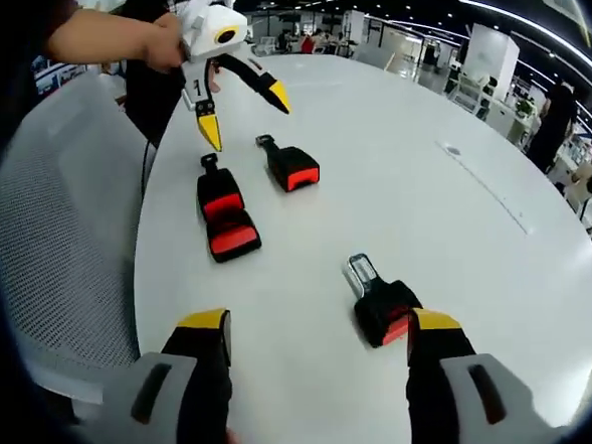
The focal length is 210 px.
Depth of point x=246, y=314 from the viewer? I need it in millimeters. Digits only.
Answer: 173
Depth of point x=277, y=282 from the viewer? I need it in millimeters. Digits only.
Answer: 194
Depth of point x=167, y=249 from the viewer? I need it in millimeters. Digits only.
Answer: 215
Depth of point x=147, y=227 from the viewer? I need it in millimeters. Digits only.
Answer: 235
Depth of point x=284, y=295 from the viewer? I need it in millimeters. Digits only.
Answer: 186
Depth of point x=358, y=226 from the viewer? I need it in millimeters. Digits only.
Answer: 240
